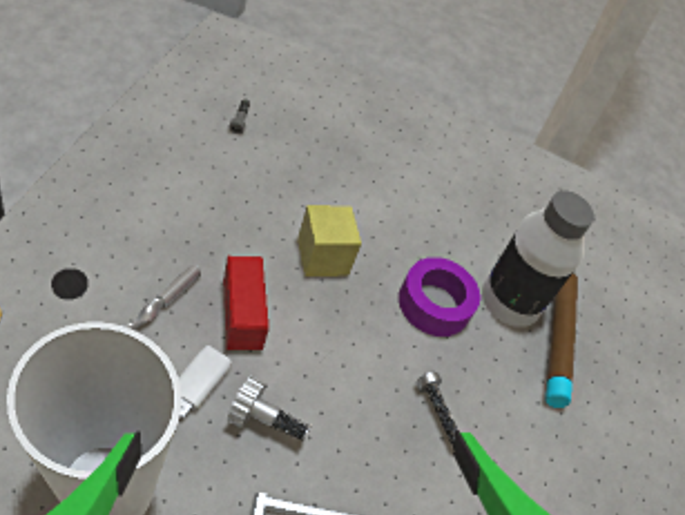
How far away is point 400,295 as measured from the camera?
1.566ft

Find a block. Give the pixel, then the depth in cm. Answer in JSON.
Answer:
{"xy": [246, 304], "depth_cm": 41.6}

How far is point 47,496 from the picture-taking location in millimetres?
340

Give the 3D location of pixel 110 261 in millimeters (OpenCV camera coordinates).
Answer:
(-149, 3, 444)

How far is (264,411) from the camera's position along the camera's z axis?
0.38 meters

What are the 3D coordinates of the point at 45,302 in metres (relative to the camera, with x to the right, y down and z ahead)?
(-0.182, 0.027, 0.414)

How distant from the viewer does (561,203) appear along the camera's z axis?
43.1cm

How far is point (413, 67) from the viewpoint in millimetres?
2298

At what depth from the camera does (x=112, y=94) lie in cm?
189.1

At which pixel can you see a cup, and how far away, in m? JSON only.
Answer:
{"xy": [94, 406], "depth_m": 0.332}

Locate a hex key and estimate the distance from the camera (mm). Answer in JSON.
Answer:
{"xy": [300, 511], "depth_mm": 365}

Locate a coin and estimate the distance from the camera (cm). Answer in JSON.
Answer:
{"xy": [70, 284], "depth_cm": 42.4}

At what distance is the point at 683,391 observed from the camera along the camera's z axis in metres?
0.49

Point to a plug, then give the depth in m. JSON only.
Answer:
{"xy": [201, 377], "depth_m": 0.398}

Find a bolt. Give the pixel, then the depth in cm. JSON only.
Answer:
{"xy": [264, 411], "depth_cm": 38.4}

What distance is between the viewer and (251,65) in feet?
1.99
